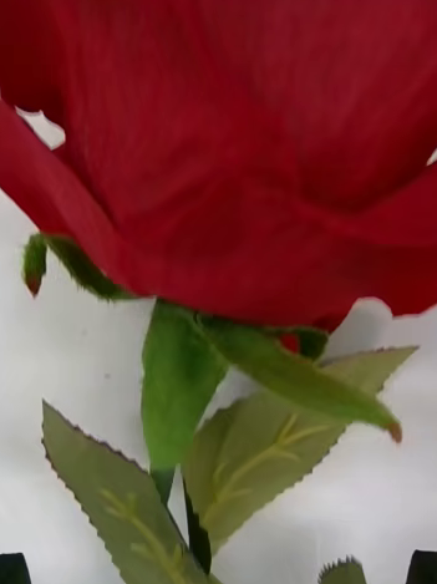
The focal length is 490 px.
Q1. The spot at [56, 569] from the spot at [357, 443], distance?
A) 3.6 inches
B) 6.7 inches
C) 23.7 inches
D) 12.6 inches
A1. A

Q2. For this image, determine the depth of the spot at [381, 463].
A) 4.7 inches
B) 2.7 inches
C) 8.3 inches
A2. A

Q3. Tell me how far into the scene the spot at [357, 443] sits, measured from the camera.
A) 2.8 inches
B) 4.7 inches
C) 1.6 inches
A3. B

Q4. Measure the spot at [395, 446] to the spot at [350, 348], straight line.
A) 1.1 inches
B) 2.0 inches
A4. A

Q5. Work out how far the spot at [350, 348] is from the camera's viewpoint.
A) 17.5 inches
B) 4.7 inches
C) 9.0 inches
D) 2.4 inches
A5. B

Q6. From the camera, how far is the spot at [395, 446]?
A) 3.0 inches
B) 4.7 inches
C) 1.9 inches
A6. B

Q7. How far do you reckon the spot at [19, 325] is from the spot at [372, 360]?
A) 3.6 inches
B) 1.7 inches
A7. A

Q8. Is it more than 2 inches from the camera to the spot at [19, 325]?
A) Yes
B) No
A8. A

